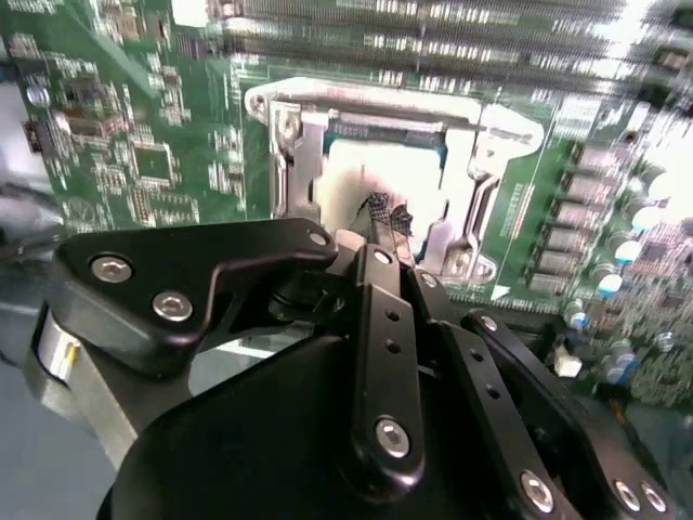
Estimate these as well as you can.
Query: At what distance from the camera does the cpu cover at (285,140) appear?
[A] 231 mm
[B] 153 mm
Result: [B] 153 mm
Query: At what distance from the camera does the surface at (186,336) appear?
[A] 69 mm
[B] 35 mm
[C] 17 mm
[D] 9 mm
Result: [A] 69 mm
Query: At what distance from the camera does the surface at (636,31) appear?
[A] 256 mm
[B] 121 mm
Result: [B] 121 mm
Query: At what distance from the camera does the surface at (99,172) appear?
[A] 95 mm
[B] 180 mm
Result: [B] 180 mm
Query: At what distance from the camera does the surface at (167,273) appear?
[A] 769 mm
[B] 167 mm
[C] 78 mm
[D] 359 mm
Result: [C] 78 mm
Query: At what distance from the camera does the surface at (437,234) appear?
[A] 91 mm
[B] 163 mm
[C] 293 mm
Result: [B] 163 mm
